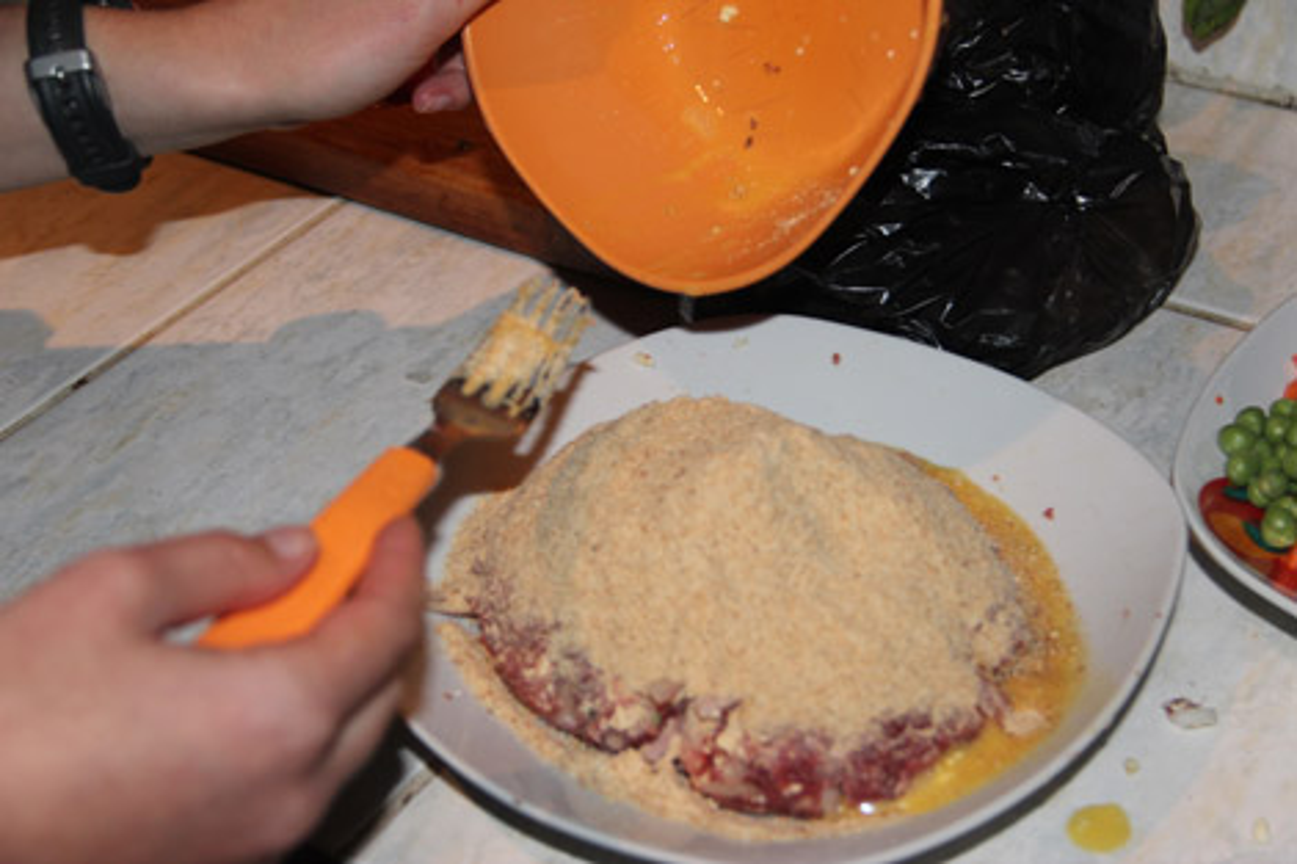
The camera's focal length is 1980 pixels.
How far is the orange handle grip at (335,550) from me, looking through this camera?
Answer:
It's roughly 63.0 centimeters from the lens.
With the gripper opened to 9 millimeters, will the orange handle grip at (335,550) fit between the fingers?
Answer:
no
